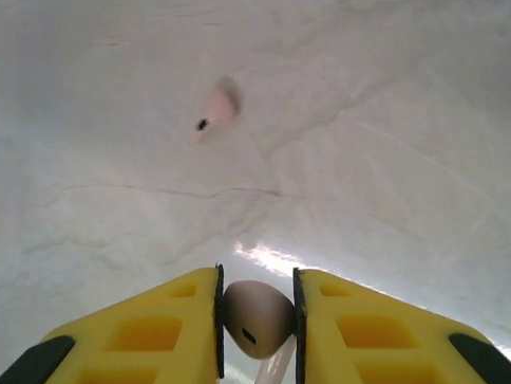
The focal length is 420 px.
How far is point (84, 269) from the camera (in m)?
0.27
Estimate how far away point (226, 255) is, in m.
0.20
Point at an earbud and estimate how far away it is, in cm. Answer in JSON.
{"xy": [259, 315], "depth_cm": 8.5}
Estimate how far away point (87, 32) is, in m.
0.24
